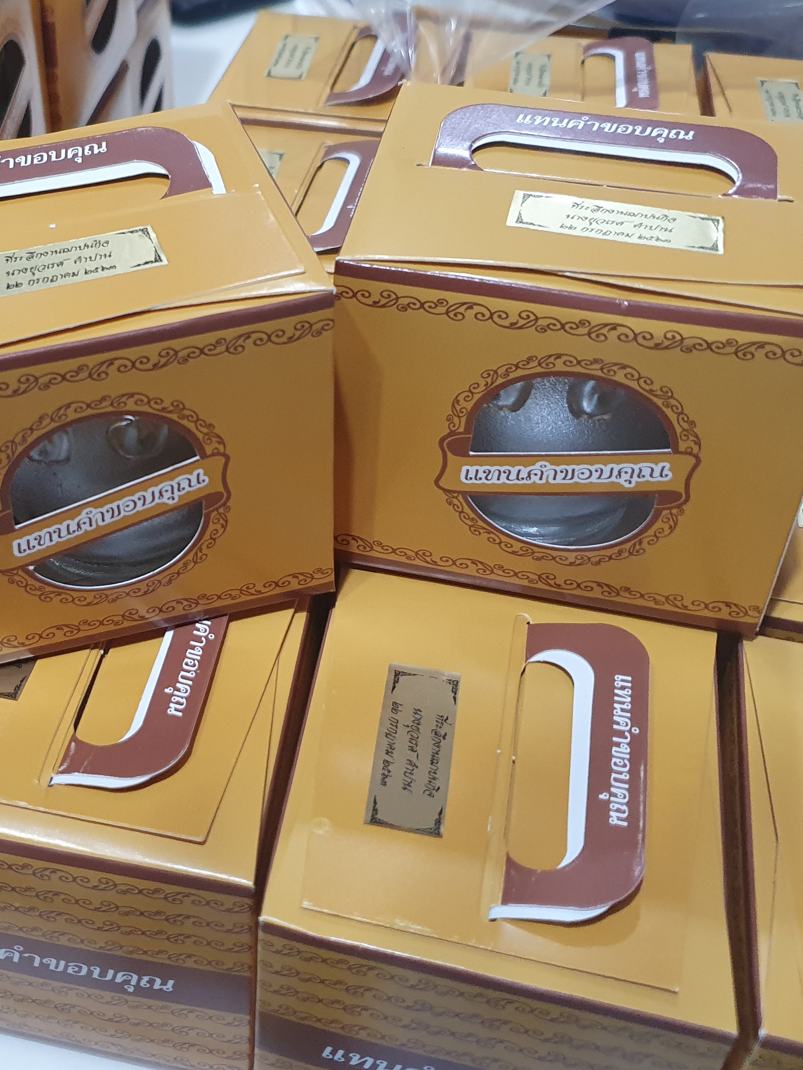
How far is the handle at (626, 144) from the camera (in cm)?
32.9
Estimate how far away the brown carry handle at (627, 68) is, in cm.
55.8
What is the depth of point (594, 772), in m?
0.324
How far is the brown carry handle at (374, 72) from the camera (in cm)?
58.5
